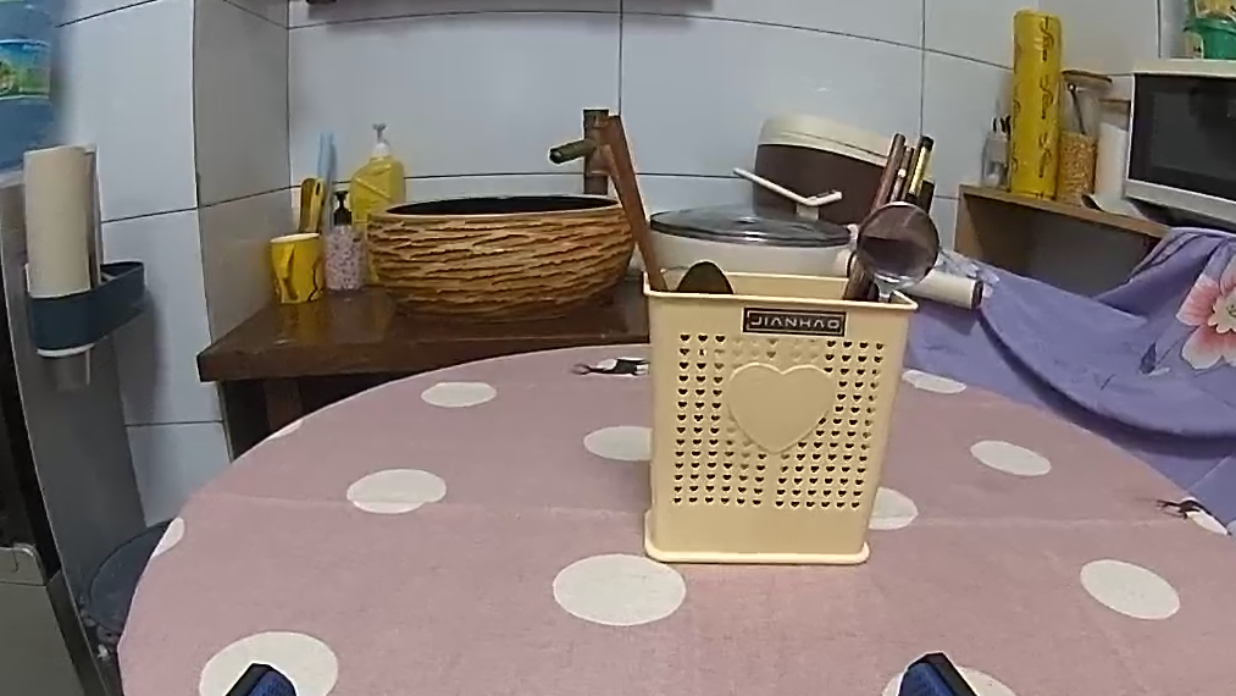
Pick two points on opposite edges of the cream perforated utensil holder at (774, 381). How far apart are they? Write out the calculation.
Physical size ≈ 13.0 cm
Edges: (653, 418), (890, 420)
Size in pixels = sqrt((890 - 653)^2 + (420 - 418)^2) = 237 px
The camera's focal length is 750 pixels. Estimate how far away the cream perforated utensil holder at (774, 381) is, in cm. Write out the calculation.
Distance = focal length * physical size / size in pixels = 750 * 13.0 / 237 = 41.1 cm
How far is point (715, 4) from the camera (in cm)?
116.9
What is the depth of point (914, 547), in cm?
43.8
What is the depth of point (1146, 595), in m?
0.369
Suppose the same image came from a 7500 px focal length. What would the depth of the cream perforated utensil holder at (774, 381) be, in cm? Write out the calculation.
Distance = focal length * physical size / size in pixels = 7500 * 13.0 / 237 = 411.4 cm
